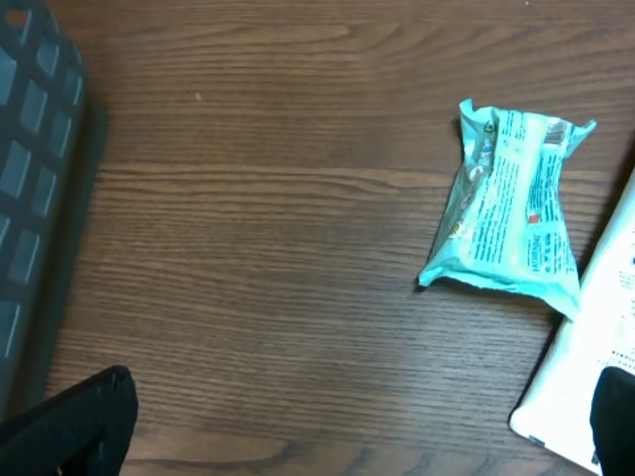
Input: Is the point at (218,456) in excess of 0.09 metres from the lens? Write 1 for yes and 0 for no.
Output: 1
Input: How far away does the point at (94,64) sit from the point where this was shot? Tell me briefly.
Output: It's 0.341 metres away.
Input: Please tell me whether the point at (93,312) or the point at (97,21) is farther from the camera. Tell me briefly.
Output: The farther one is the point at (97,21).
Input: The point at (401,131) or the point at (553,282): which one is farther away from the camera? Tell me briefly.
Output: The point at (401,131) is more distant.
